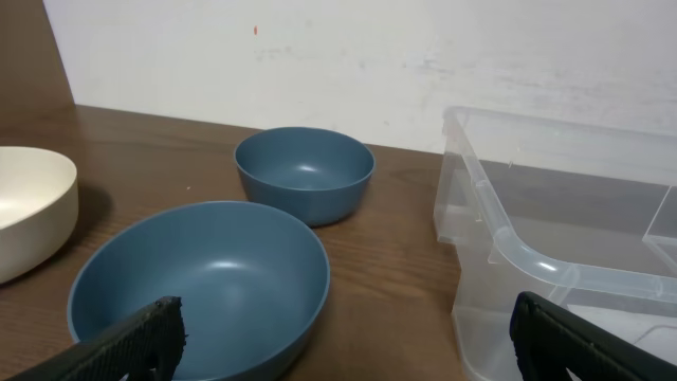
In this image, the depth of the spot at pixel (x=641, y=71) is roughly 508 millimetres.
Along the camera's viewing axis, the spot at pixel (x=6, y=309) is 266 millimetres out.
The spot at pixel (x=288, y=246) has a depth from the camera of 296 millimetres.
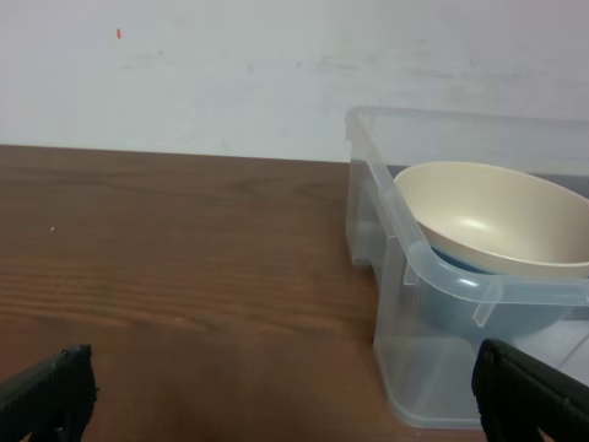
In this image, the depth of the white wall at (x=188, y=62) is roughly 526 millimetres.
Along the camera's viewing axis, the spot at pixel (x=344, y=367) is 295 millimetres out.
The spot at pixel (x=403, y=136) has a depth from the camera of 401 millimetres.
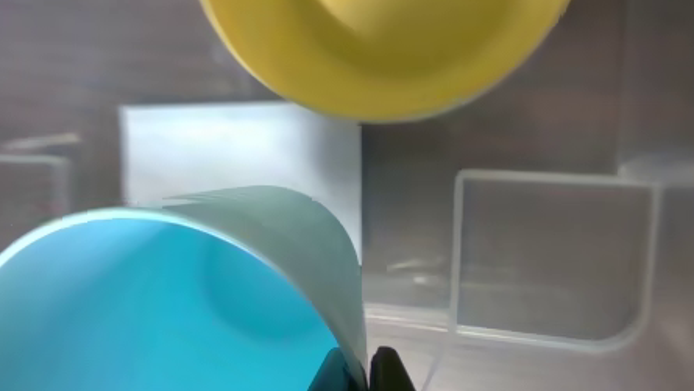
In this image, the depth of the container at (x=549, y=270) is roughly 204 millimetres.
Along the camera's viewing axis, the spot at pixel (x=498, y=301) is 211 millimetres out.
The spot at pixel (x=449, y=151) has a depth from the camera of 210 millimetres.
